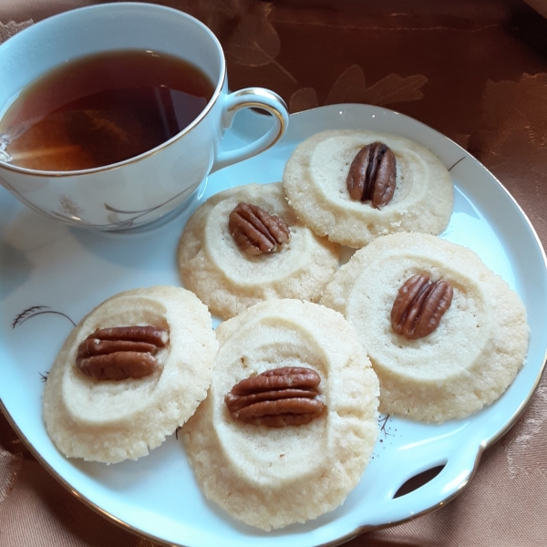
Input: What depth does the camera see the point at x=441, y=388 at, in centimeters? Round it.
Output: Approximately 23 cm.
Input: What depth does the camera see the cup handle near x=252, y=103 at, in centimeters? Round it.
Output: Approximately 25 cm.
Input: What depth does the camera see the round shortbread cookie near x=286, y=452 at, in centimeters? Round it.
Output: Approximately 22 cm.
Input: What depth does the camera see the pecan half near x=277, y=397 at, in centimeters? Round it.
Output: Approximately 22 cm.
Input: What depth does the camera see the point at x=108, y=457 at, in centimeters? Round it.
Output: Approximately 22 cm.
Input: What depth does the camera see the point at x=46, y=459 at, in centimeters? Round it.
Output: Approximately 22 cm.
